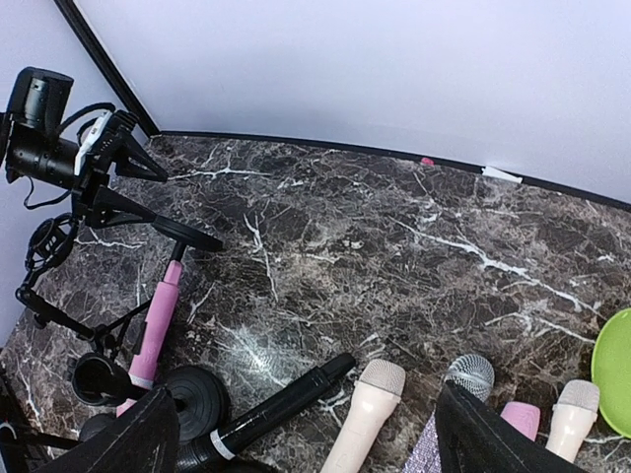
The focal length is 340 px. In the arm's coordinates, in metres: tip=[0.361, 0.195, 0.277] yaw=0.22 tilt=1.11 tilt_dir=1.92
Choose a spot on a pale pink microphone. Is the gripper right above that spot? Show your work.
Pale pink microphone: pixel (523, 416)
Going straight down, the gripper lands at: (372, 438)
Offset right in the picture ≈ 0.143 m
Offset up in the picture ≈ -0.005 m, ignoring height (the point only appears above the landing spot because of the viewpoint)
Picture right, in the arm's axes = (cos(yaw), sin(yaw)) = (cos(0.22), sin(0.22)) = (0.976, 0.218)
Picture up, in the arm's axes = (-sin(yaw), cos(yaw)) = (-0.218, 0.976)
Move = offset right × picture right + offset up × picture up = 0.143 × (0.976, 0.218) + (-0.005) × (-0.218, 0.976) = (0.141, 0.026) m
New position = tip + move = (0.361, 0.195) + (0.141, 0.026) = (0.502, 0.221) m
Length of the move = √(0.141² + 0.026²) = 0.143 m
Lined up (within 0.02 m)? 0.143 ≥ 0.02, so no
